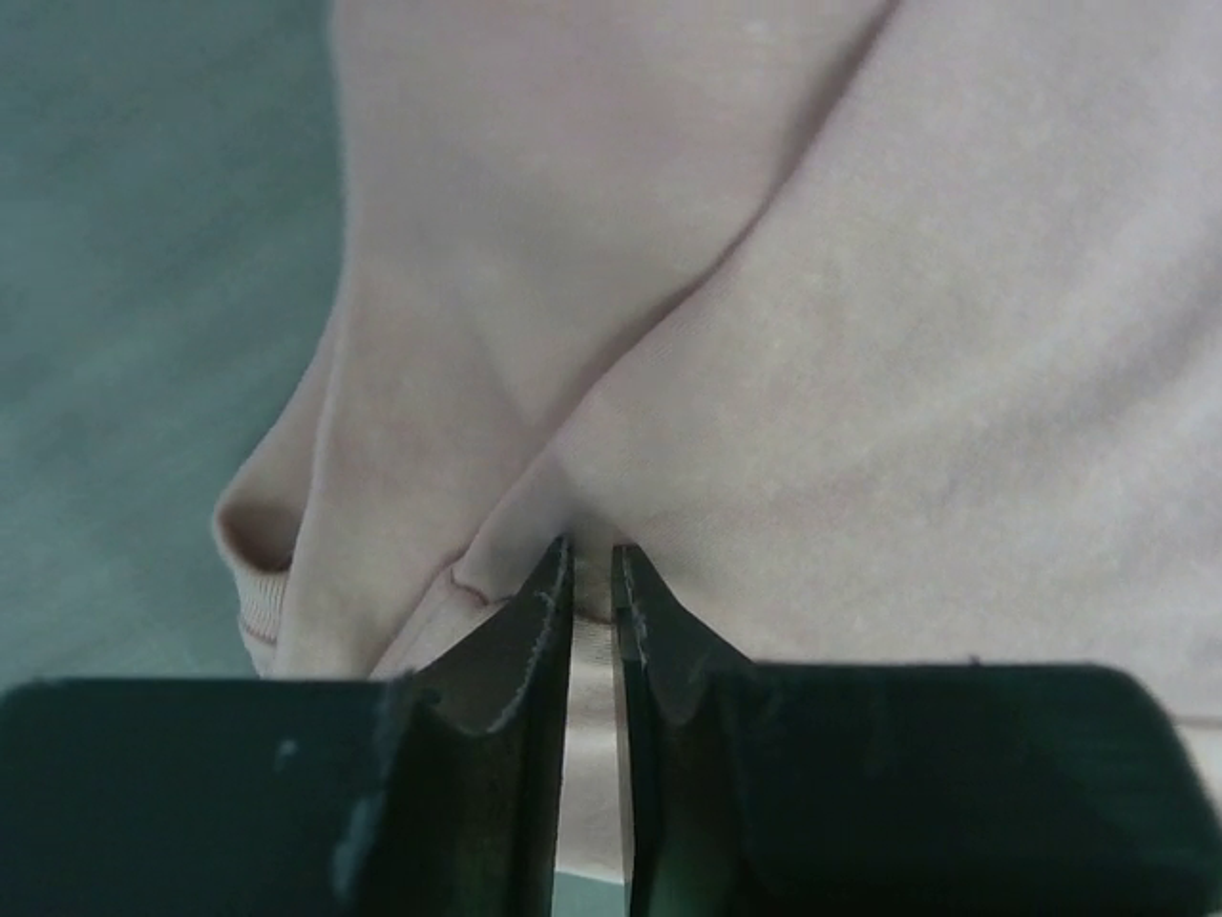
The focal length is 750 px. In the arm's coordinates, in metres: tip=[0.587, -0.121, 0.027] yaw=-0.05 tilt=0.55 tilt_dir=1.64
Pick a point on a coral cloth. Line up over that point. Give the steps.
Coral cloth: pixel (821, 300)
Going straight down, the gripper lands at: (596, 551)
Offset right in the picture ≈ 0.038 m
Offset up in the picture ≈ 0.051 m
Picture right, in the arm's axes = (cos(yaw), sin(yaw)) = (cos(-0.05), sin(-0.05)) = (0.999, -0.050)
Picture up, in the arm's axes = (-sin(yaw), cos(yaw)) = (0.050, 0.999)
Move = offset right × picture right + offset up × picture up = 0.038 × (0.999, -0.050) + 0.051 × (0.050, 0.999) = (0.041, 0.049) m
Goal = tip + move = (0.587, -0.121) + (0.041, 0.049) = (0.628, -0.072) m
Distance to move = √(0.041² + 0.049²) = 0.064 m
Lined up already (within 0.02 m)? 0.064 ≥ 0.02, so no
